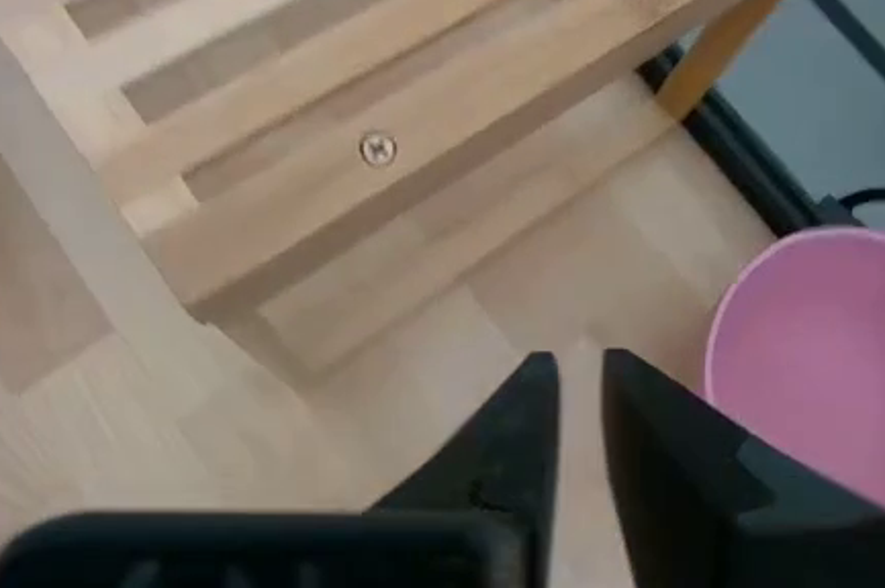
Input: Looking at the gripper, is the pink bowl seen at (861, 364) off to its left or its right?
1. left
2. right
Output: 2. right
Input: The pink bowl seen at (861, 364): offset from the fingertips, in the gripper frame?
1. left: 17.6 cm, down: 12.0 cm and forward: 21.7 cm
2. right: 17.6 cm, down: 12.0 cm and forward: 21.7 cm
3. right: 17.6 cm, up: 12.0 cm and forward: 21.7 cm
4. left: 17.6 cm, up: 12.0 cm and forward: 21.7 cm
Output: 2. right: 17.6 cm, down: 12.0 cm and forward: 21.7 cm
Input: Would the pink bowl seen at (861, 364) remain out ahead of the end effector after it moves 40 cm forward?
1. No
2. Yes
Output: 1. No
